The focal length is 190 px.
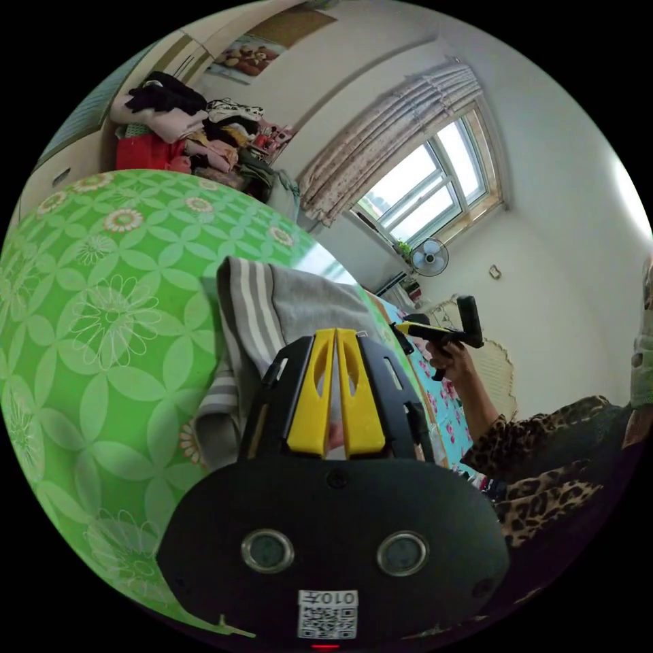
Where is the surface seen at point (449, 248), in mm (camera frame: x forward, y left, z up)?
(2651, -2026, 1402)

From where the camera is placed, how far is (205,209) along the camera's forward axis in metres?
0.33

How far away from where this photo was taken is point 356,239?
7.373 ft

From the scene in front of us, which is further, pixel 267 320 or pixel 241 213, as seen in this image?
pixel 241 213

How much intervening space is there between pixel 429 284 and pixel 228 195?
3.23 metres

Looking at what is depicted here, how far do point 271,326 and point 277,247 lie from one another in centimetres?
29.0

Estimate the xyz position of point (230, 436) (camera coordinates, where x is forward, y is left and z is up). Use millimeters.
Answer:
(169, 102, -108)

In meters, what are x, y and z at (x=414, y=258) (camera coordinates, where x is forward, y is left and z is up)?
(2.341, -1.175, 1.000)

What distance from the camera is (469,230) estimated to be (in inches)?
93.78

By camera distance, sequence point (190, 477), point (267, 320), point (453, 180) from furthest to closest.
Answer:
1. point (453, 180)
2. point (267, 320)
3. point (190, 477)

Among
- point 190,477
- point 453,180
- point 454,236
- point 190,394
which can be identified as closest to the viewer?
point 190,477

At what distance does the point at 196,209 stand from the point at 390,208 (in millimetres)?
2826

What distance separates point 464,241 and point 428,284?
0.98m

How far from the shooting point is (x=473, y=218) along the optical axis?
218.7 cm

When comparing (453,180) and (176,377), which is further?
(453,180)

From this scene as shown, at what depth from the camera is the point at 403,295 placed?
294.6cm

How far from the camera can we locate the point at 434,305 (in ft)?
9.28

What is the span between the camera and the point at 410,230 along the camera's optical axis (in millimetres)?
2691

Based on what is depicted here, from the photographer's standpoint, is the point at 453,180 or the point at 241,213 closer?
the point at 241,213

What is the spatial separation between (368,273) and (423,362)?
1.61 meters

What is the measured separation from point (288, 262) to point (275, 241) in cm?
8.5

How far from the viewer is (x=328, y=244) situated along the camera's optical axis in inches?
86.56

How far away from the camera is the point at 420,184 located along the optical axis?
2025 millimetres
